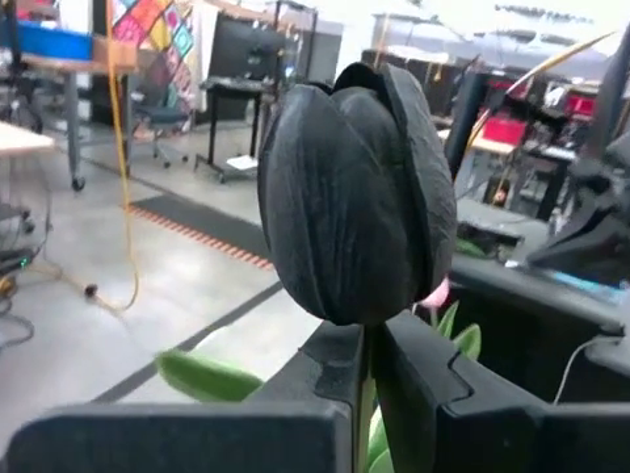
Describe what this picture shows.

A gripper holds a dark artificial-looking flower up close, with a cluttered workshop or lab of desks, chairs and cables blurred behind it.

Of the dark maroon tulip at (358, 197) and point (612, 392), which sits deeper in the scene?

point (612, 392)

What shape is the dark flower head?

Rounded, like an upright egg

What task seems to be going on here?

The gripper seems to be picking up or moving a flower by its stem.

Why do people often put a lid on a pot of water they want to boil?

The lid keeps heat in, so the water boils sooner.

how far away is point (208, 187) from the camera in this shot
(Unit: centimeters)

around 423.1 centimetres

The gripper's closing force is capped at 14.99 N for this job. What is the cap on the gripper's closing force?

14.99 N

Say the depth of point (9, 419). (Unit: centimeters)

around 153.6 centimetres

